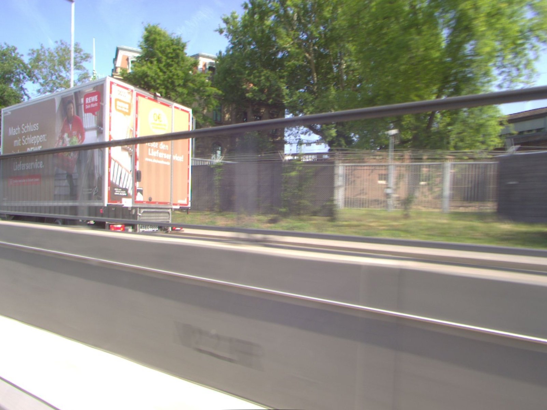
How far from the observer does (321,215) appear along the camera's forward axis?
447 inches

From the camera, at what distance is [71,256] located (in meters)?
3.82

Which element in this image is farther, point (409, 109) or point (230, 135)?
point (230, 135)

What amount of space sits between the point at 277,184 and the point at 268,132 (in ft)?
31.1

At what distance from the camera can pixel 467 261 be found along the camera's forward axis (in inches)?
256

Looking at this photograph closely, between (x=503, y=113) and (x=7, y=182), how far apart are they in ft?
20.9

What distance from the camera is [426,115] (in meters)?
2.17

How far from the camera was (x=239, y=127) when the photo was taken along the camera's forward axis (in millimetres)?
2812

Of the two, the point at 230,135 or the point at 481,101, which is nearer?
the point at 481,101

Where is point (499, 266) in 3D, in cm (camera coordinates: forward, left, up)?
(631, -417, -109)

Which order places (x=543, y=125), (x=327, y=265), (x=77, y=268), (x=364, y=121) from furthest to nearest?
(x=543, y=125), (x=327, y=265), (x=77, y=268), (x=364, y=121)

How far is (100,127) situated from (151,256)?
389 cm

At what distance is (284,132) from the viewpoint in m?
2.64

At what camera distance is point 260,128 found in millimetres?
2751

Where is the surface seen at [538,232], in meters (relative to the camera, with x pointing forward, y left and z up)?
(8.31, -6.41, -0.64)

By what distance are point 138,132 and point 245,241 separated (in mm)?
4140

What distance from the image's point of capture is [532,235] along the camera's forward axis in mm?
8322

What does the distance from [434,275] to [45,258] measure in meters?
5.40

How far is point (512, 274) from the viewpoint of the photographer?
18.6 ft

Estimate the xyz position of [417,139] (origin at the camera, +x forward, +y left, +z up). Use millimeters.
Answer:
(21453, -9008, 3949)

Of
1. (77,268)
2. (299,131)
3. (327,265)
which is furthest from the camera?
(327,265)

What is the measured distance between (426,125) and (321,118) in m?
0.70

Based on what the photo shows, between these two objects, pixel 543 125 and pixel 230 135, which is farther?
pixel 543 125
